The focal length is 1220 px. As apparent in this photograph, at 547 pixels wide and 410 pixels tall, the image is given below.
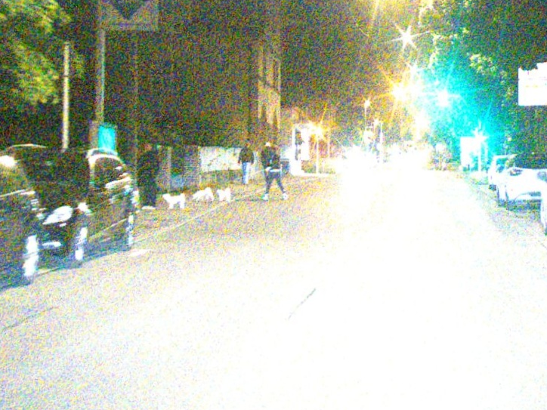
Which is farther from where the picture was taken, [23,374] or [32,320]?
[32,320]

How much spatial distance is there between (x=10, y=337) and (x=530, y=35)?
2948 cm

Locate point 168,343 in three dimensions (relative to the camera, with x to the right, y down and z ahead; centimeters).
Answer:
(-82, 105, 999)

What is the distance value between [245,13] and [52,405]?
5642 cm

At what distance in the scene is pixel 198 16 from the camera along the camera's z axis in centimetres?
6347

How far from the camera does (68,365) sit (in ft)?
30.0

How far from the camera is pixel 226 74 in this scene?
63267mm

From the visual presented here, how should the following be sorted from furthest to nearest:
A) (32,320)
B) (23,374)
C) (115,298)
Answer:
(115,298) → (32,320) → (23,374)

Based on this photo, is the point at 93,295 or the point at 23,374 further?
the point at 93,295

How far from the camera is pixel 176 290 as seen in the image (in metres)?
13.7

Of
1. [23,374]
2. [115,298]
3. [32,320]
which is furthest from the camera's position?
[115,298]

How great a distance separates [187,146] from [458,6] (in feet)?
42.4

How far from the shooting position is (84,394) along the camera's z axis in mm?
8050

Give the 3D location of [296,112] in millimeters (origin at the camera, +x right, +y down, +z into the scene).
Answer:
(1474, -5716, 79556)

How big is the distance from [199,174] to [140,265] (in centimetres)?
2973

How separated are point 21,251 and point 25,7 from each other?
575cm

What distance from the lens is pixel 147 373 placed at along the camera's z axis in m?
8.63

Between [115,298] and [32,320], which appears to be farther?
[115,298]

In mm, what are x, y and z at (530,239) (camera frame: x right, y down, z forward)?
(4545, 601, 21390)

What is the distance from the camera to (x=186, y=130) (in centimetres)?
5127

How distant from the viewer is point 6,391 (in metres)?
8.16

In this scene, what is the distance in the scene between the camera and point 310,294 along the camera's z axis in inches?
526

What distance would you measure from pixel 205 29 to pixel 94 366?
55.0 metres
